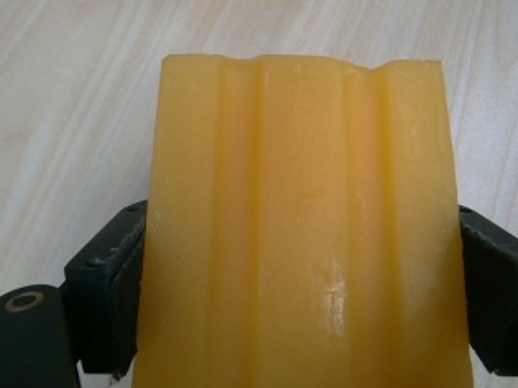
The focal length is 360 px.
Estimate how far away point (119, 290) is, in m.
0.067
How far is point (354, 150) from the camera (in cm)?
7.9
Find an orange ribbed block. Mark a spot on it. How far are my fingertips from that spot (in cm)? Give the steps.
Where the fingertips would meet: pixel (292, 221), depth ~ 11.4 cm
Orange ribbed block: pixel (303, 300), depth ~ 7.2 cm
Forward = object depth - fingertip depth = 7.2 - 11.4 = -4.2 cm
Right of the fingertips ~ -0.1 cm
Down from the fingertips ~ 1.3 cm
Straight-line distance = sqrt(forward**2 + right**2 + down**2) = sqrt((-4.2)**2 + (-0.1)**2 + 1.3**2) = 4.4 cm
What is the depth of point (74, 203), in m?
0.136
